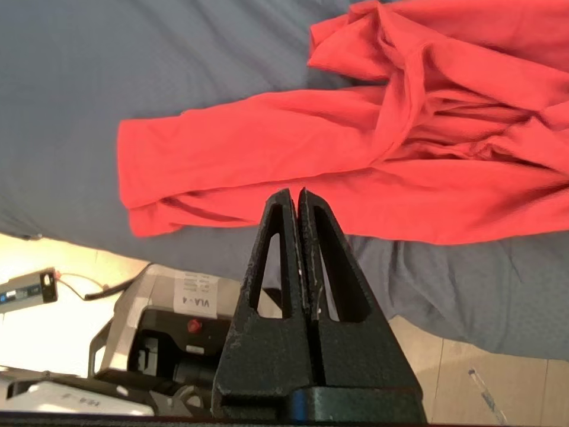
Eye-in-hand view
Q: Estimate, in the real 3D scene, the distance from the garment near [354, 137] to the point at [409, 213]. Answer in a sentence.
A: Measured point to point, the garment near [354, 137] and the point at [409, 213] are 83 mm apart.
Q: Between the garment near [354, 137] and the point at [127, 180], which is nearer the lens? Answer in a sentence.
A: Checking the point at [127, 180] against the garment near [354, 137], the one with less depth is the garment near [354, 137].
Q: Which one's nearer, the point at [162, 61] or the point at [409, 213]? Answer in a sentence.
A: Of the point at [162, 61] and the point at [409, 213], the shallower in depth is the point at [409, 213].
